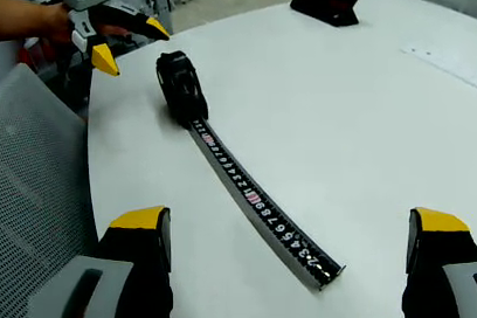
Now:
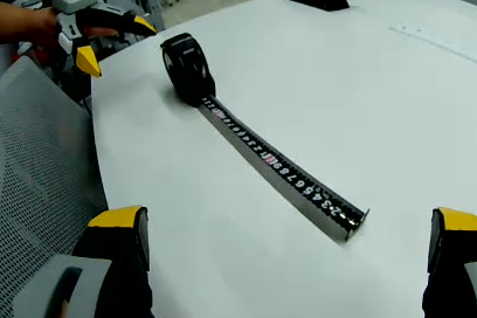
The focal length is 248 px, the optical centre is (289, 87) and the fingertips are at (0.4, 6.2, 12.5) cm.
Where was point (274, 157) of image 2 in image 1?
[257, 195]
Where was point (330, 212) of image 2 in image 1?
[306, 261]
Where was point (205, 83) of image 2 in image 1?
[197, 105]
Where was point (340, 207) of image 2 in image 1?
[318, 257]
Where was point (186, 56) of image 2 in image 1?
[177, 78]
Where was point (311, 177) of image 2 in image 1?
[292, 222]
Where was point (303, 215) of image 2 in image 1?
[280, 260]
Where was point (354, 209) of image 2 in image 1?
[331, 261]
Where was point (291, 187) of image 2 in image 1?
[270, 231]
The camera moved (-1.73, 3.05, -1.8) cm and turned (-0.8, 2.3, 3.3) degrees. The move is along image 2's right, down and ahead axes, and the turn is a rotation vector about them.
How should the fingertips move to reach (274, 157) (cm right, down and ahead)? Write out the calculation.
Same point in image 1: (257, 195)
Lens distortion: too large to triangulate
Estimated depth ≈ 22.7 cm
Right of the camera ≈ -1.5 cm
Down from the camera ≈ 6.5 cm
Offset = (right, down, depth) − fingertips = (-1.5, 6.5, 22.7) − (0.4, 6.2, 12.5) = (-1.9, 0.3, 10.2) cm
Between the fingers? no
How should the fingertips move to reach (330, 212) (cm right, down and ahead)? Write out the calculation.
Same point in image 1: (306, 261)
Lens distortion: too large to triangulate
Estimated depth ≈ 17.5 cm
Right of the camera ≈ 3.2 cm
Down from the camera ≈ 9.7 cm
Offset = (right, down, depth) − fingertips = (3.2, 9.7, 17.5) − (0.4, 6.2, 12.5) = (2.8, 3.5, 5.0) cm
Between the fingers? no
